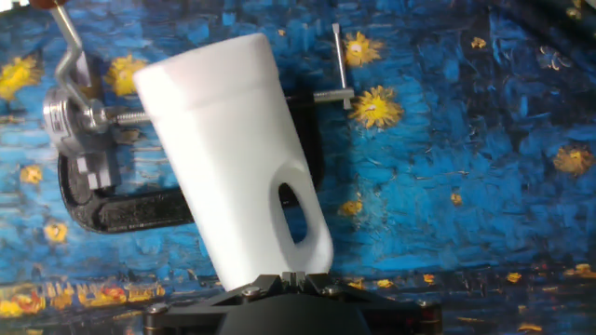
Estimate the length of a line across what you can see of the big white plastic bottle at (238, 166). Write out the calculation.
Physical size ≈ 12.0 cm
Edges: (180, 185), (301, 147)
Size in the image = sqrt((301 - 180)^2 + (185 - 147)^2) = 127 px
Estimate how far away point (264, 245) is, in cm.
39.4
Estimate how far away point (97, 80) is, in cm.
46.8
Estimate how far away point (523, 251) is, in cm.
50.6
